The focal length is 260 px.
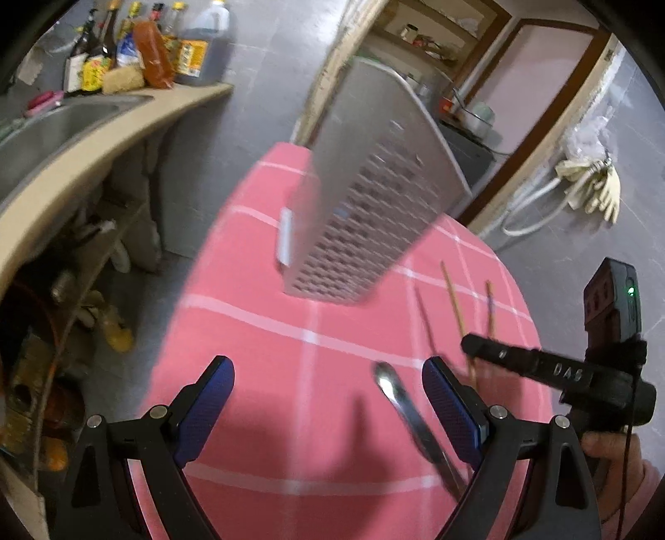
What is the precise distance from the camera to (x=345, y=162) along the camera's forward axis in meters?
0.125

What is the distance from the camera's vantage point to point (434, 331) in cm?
24.5

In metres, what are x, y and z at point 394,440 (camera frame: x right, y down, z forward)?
(0.048, 0.111, 0.160)

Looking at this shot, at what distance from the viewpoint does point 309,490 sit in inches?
4.68

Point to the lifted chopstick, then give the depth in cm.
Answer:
(455, 308), 27.4 cm

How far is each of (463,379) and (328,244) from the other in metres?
0.192

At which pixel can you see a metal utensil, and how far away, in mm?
[412,420], 176 mm

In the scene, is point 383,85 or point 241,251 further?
point 241,251

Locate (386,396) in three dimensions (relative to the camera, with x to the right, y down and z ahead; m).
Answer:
(0.045, 0.082, 0.183)

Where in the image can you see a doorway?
[540, 104]

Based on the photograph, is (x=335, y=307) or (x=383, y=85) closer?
(x=383, y=85)

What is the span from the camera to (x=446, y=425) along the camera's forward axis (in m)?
0.082

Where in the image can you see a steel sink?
(54, 125)

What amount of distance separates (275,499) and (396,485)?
84 mm

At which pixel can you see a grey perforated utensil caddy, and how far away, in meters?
[374, 200], 0.130 meters

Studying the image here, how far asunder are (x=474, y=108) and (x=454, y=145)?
475 mm

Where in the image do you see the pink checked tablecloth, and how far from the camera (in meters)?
(291,353), 0.174 meters

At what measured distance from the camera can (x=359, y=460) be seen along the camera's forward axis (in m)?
0.142

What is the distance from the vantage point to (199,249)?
3.100ft

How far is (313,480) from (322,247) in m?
0.147

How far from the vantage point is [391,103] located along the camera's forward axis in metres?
0.085

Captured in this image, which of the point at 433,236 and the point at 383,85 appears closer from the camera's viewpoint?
the point at 383,85

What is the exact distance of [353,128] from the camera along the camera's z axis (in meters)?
0.120
